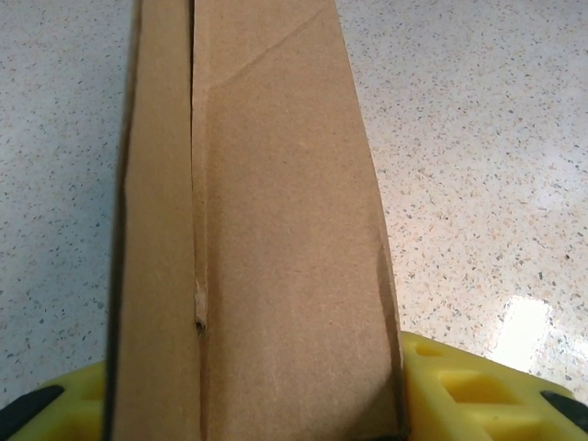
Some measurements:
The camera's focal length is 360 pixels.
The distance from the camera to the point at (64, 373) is 22 cm.
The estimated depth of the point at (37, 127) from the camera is 31 cm.
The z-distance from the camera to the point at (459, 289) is 24 cm.
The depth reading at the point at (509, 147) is 29 cm.
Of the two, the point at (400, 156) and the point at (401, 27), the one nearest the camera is the point at (400, 156).
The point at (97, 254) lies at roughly 26 cm from the camera.
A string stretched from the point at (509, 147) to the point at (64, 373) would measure 36 cm.
